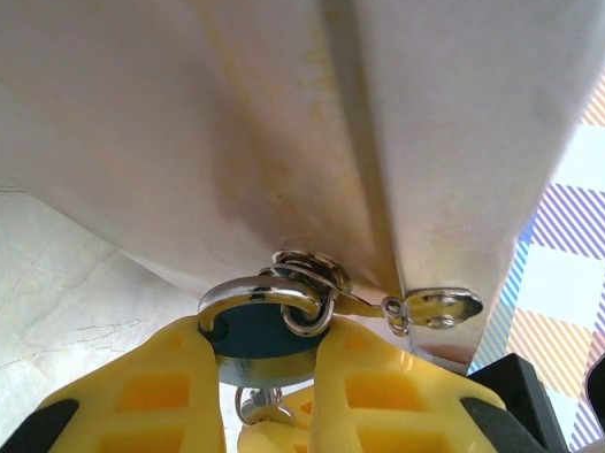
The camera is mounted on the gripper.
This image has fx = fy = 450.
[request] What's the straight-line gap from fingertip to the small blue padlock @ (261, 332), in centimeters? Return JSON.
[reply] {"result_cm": 1.1}
